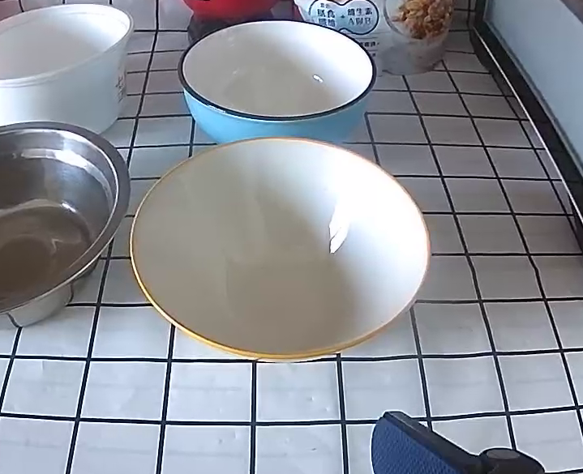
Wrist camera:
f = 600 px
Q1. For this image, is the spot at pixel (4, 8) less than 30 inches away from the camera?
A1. yes

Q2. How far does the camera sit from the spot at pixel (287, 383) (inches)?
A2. roughly 12.8 inches

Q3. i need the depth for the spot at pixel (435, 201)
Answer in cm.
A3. roughly 43.3 centimetres

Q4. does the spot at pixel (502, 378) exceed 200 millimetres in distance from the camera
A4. yes

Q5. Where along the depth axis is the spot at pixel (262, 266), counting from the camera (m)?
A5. roughly 0.359 metres

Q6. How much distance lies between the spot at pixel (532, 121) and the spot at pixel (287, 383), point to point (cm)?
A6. roughly 30.4 centimetres

